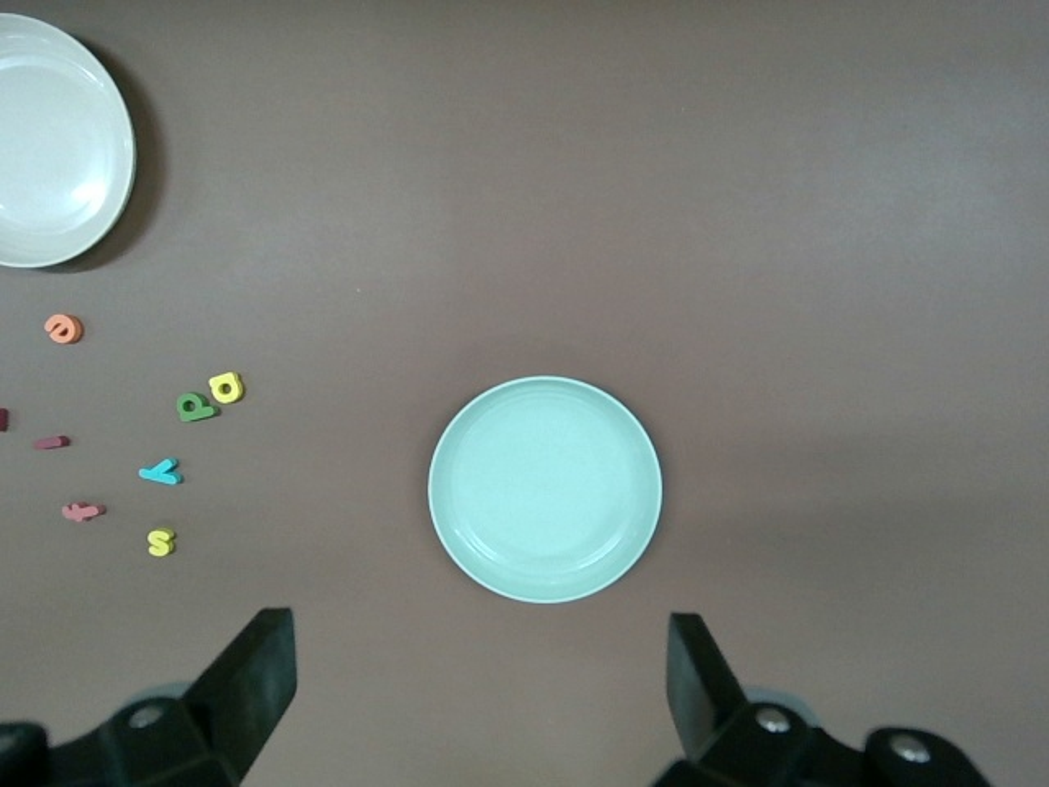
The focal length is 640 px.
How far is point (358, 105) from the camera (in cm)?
52.5
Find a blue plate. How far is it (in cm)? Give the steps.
Location: (544, 471)
Edges: (430, 490), (661, 490)
Size in the image = 661 - 430 = 231 px
True size: about 19.6 cm
Depth = focal length * true size / size in the image = 640 * 19.6 / 231 = 54.3 cm
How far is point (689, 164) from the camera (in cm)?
51.9
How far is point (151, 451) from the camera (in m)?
0.572
